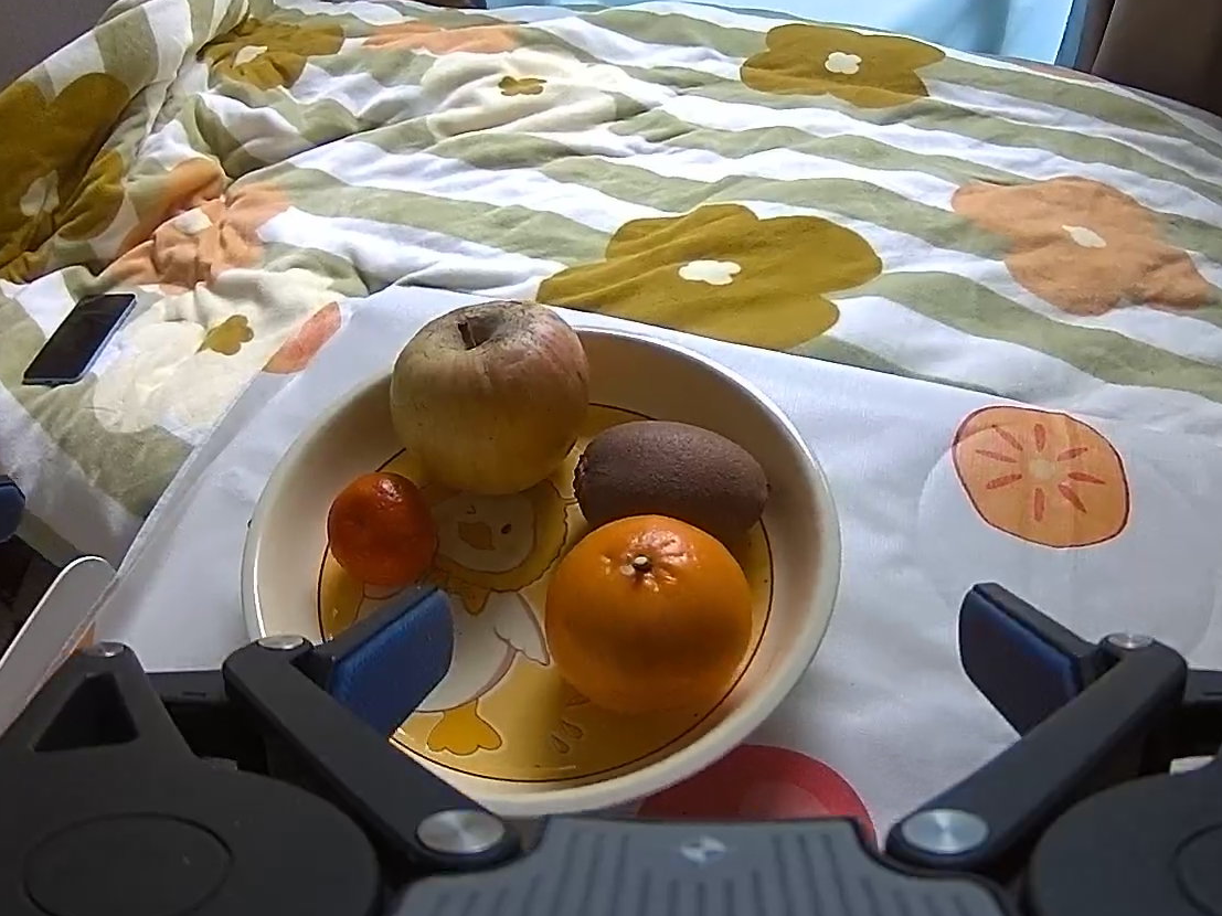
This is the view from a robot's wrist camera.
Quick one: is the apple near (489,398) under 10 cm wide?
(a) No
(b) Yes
b
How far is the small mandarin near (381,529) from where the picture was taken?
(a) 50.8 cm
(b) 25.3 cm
b
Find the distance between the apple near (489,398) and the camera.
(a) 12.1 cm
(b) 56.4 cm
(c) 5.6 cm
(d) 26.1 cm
d
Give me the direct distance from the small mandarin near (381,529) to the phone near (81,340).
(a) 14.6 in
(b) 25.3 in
b
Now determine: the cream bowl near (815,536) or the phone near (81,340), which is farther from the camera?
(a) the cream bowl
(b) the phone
b
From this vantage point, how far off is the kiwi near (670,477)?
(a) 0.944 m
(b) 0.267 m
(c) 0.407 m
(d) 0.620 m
b
